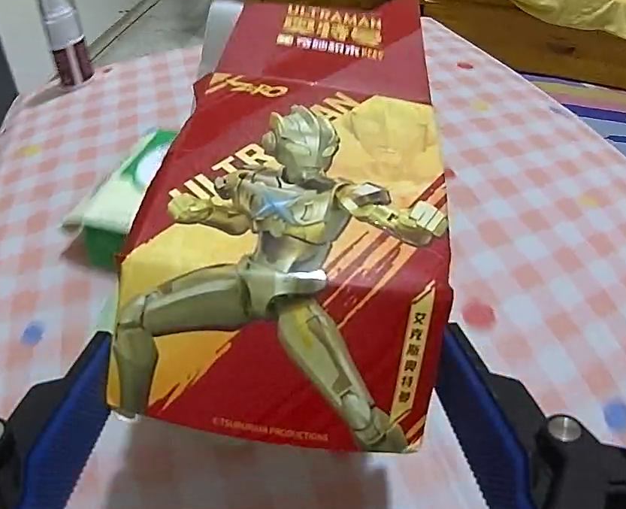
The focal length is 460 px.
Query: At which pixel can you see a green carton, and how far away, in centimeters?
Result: (x=125, y=192), 20.7 cm
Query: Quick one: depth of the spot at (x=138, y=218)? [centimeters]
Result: About 11.6 cm from the camera.
